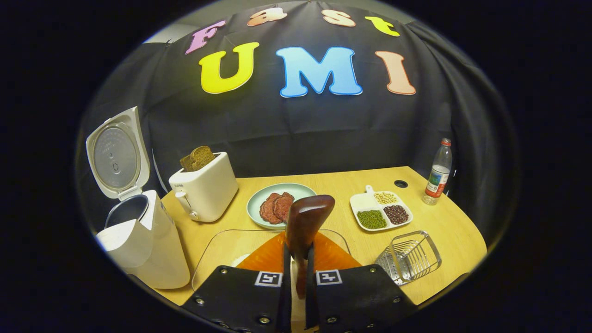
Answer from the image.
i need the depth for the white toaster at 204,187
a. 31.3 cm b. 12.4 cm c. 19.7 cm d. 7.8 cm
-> a
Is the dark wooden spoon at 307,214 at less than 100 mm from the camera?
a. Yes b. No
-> a
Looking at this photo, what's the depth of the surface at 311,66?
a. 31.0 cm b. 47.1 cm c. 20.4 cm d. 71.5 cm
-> b
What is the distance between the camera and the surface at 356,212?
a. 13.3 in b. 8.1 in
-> a
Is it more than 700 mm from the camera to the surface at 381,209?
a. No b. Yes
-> a
